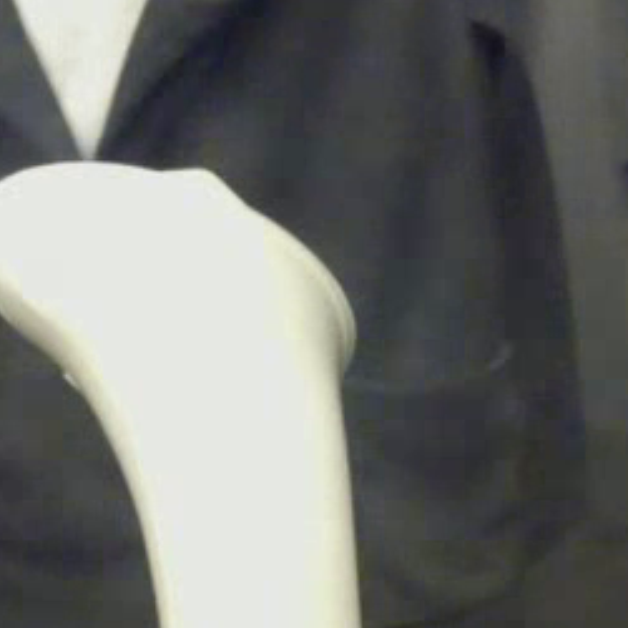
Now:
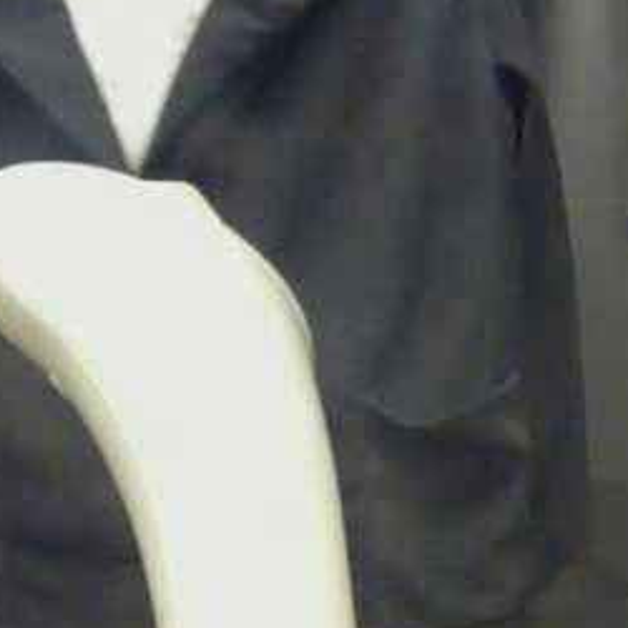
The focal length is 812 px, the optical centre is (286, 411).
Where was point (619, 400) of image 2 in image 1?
[616, 352]
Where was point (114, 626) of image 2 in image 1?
[105, 625]
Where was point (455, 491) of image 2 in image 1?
[444, 473]
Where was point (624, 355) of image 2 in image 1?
[619, 306]
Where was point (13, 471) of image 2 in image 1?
out of view
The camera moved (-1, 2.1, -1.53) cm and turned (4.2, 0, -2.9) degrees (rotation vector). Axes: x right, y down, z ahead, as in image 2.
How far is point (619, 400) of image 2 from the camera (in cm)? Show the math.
Match in image 1: (616, 352)
Lens distortion: too large to triangulate
Estimated depth: about 94.2 cm
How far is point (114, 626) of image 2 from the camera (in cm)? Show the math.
Match in image 1: (105, 625)
Lens distortion: too large to triangulate
Estimated depth: about 37.4 cm
